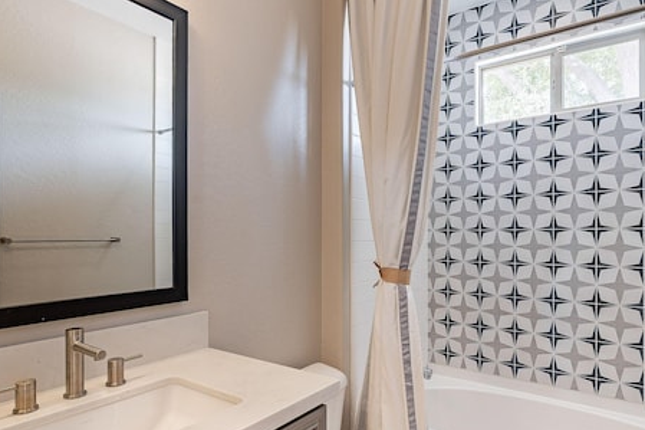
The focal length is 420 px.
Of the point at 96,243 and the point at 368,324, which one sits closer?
the point at 96,243

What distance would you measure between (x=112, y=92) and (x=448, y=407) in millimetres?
2304

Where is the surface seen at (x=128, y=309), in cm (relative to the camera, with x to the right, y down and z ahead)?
(-55, 27, 116)

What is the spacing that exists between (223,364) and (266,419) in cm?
39

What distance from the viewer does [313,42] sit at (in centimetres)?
193

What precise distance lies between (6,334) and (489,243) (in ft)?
7.72

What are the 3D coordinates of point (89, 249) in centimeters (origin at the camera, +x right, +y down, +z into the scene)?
(-61, 9, 109)

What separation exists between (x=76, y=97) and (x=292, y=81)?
907 mm

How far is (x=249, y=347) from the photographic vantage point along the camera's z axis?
1.54 m

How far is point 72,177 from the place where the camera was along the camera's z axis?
1.06 metres

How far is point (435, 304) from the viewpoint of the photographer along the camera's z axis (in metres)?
2.71

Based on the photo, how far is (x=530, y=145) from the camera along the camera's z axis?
2.41 metres

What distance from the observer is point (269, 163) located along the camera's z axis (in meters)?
1.65

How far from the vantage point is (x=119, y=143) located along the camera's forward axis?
3.85 ft

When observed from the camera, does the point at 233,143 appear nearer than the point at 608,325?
Yes

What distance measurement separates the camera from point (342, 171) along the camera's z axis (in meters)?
1.88

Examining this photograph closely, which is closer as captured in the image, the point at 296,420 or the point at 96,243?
the point at 296,420

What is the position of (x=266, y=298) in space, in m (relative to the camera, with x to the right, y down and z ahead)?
(-0.22, 0.33, 1.62)

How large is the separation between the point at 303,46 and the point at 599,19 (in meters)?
1.19

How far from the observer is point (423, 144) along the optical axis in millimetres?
1697

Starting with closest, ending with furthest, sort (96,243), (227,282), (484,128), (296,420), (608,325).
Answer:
1. (296,420)
2. (96,243)
3. (227,282)
4. (608,325)
5. (484,128)

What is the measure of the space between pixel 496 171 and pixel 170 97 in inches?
76.6

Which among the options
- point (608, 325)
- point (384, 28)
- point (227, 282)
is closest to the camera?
point (227, 282)
